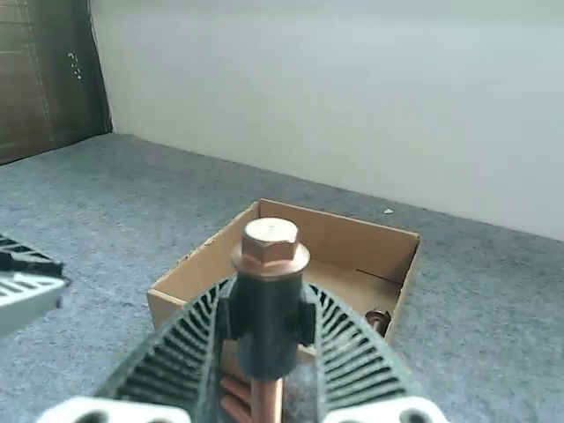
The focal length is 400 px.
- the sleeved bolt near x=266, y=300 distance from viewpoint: 103 millimetres
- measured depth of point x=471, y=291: 340 millimetres
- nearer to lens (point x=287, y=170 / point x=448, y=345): Point x=448, y=345
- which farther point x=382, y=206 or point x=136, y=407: Point x=382, y=206
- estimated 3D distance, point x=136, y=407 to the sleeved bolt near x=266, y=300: 41 millimetres
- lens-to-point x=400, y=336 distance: 295 millimetres
